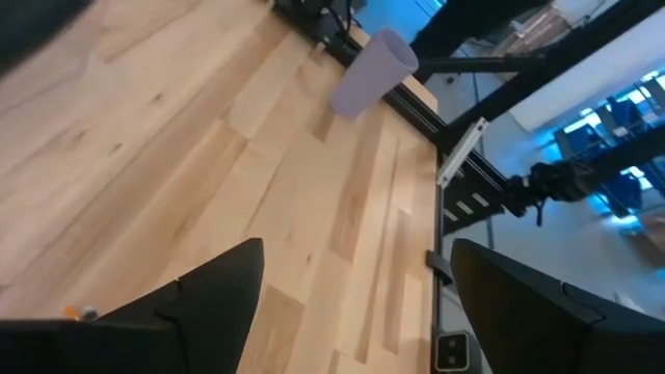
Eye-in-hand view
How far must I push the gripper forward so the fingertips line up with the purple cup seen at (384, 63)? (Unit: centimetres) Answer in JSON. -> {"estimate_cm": 39.8}
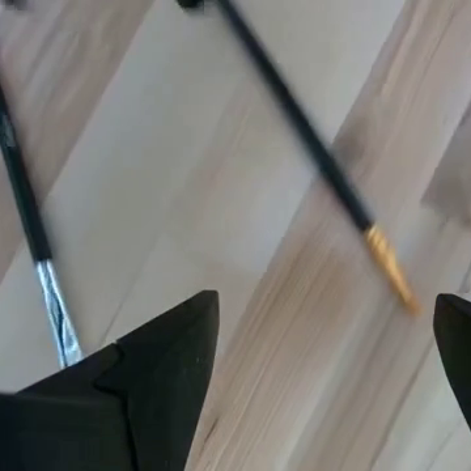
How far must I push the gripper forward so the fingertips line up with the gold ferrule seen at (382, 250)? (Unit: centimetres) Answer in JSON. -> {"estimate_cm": 6.5}
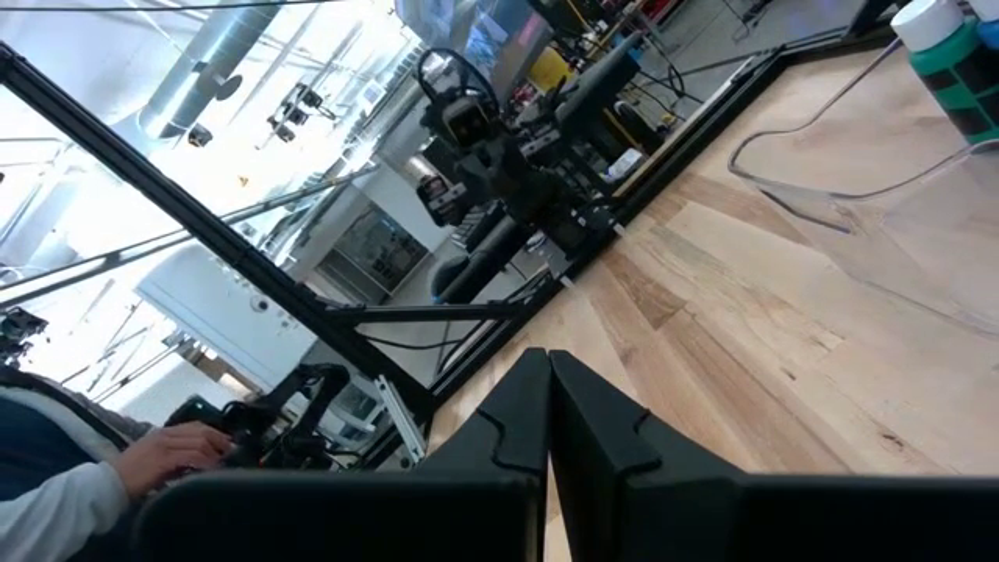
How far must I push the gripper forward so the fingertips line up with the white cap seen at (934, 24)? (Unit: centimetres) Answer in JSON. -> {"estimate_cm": 22.5}
